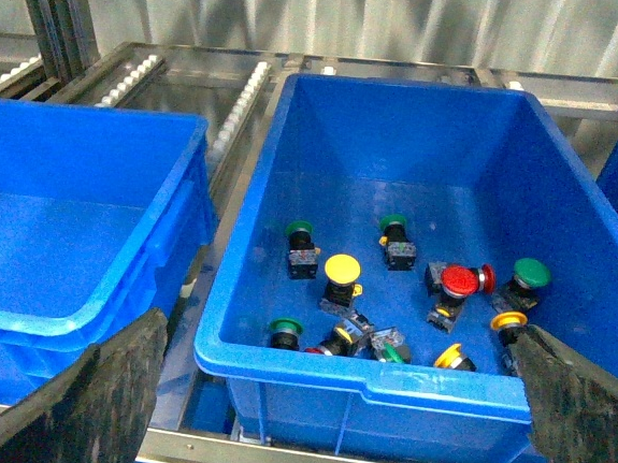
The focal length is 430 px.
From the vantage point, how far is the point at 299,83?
25.55 inches

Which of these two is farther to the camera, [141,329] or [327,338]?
[327,338]

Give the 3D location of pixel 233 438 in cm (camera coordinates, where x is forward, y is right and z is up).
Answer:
(38.3, -6.8, -18.7)

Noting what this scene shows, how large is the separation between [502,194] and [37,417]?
68.3 cm

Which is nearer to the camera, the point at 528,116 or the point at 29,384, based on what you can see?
the point at 29,384

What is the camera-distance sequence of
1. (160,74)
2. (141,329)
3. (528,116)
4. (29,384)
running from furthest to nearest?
(160,74)
(528,116)
(29,384)
(141,329)

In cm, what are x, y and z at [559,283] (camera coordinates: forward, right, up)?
(46.6, 27.0, -5.6)

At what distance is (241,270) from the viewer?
353 millimetres

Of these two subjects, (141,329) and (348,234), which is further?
(348,234)

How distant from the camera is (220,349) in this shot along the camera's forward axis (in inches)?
11.28

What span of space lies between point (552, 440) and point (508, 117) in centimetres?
63.8

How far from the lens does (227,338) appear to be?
0.32m

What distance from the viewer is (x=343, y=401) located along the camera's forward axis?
0.32 m

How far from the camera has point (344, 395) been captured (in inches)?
12.42

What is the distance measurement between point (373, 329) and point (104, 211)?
1.434 feet

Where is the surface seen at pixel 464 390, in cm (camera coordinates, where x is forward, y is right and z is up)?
(27.0, 9.8, -10.0)

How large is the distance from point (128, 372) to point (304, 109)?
2.041 feet

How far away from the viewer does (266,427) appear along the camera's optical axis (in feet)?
1.23

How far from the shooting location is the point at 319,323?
49.9cm

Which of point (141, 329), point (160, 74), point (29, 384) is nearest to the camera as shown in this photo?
point (141, 329)

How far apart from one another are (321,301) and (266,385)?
205 millimetres

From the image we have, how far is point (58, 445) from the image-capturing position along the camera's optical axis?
0.205ft

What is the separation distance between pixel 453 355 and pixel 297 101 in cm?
41.7
